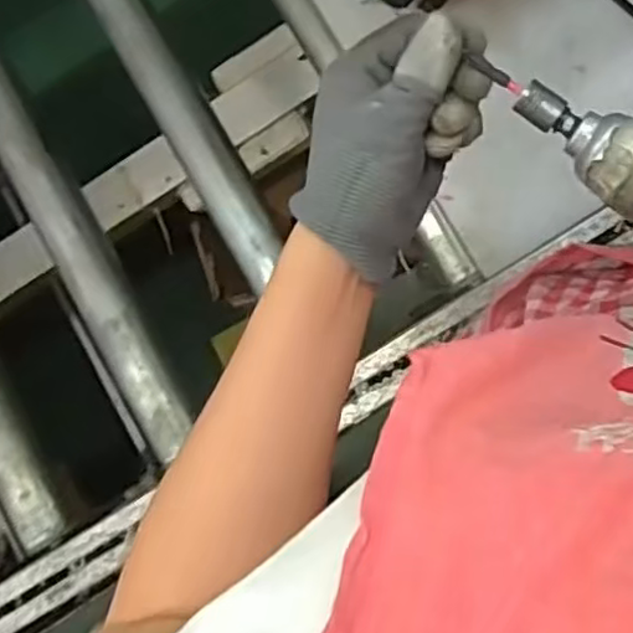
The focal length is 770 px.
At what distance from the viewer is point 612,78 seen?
565 mm

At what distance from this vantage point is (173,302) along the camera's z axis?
99.0 centimetres

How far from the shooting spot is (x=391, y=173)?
0.353 meters

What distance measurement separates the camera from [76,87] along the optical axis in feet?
5.387

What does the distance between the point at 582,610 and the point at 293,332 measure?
0.681 ft

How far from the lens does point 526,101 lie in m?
0.329

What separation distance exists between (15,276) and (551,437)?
90.0cm

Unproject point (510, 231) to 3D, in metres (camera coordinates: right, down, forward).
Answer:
(0.158, -0.069, 0.610)

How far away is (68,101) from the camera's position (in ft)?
5.395

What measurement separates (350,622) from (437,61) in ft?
0.747

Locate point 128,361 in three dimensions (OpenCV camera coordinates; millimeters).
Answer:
(-154, 29, 734)

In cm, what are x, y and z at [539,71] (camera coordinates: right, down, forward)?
(18.1, -19.8, 58.3)

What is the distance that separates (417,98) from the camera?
0.345 m

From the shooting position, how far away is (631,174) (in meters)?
0.314

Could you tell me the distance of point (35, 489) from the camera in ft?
2.613
